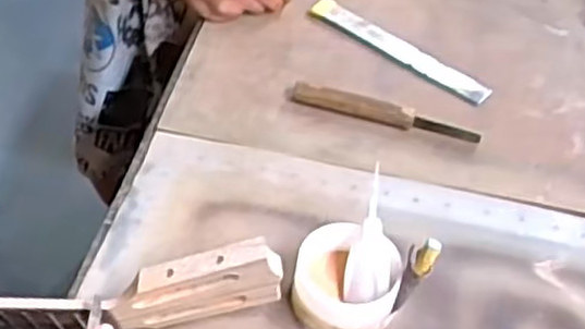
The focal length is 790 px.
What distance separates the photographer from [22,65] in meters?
1.872

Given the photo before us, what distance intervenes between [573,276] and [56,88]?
1.327m

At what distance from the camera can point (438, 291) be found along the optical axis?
25.93 inches

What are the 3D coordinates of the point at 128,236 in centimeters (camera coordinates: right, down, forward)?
(-13.9, 6.1, 67.6)

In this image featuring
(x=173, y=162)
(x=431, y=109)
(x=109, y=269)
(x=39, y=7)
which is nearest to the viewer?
(x=109, y=269)

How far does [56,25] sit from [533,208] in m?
1.470

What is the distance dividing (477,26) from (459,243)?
331 millimetres

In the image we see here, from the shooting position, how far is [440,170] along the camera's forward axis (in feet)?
2.465

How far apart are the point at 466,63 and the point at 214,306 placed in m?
0.441

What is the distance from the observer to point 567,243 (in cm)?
71.7

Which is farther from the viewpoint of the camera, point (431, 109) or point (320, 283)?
point (431, 109)

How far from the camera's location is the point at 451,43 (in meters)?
0.904

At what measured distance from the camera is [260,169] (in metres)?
0.742

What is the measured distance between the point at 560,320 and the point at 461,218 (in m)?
0.124

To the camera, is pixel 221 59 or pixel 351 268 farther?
pixel 221 59

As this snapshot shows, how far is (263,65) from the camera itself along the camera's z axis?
848mm

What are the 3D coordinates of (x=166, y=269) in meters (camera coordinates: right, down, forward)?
(-0.090, 0.075, 0.569)

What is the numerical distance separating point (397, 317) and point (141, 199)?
0.808ft

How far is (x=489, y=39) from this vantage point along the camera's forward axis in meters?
0.910

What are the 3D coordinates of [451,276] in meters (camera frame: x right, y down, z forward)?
(0.135, 0.095, 0.671)

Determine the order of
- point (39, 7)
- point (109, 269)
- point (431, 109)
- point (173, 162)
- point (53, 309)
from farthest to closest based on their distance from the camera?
point (39, 7)
point (431, 109)
point (173, 162)
point (109, 269)
point (53, 309)

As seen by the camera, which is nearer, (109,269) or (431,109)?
(109,269)

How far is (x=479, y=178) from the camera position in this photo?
2.457ft
